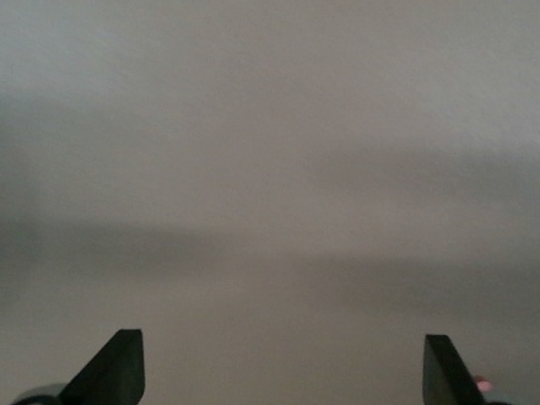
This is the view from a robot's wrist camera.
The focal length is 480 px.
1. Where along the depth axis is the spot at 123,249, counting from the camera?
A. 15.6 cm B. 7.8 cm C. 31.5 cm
C. 31.5 cm
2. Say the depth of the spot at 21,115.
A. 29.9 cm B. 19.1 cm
A. 29.9 cm
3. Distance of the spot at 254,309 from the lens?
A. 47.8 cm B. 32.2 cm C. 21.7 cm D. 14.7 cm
B. 32.2 cm
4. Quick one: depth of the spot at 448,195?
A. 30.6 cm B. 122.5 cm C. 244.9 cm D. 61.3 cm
A. 30.6 cm
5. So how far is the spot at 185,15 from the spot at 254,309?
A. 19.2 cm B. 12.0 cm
A. 19.2 cm
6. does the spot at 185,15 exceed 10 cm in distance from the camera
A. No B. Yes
B. Yes
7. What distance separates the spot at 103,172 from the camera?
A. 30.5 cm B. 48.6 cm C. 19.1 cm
A. 30.5 cm
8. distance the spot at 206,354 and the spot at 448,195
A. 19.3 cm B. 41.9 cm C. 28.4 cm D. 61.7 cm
A. 19.3 cm
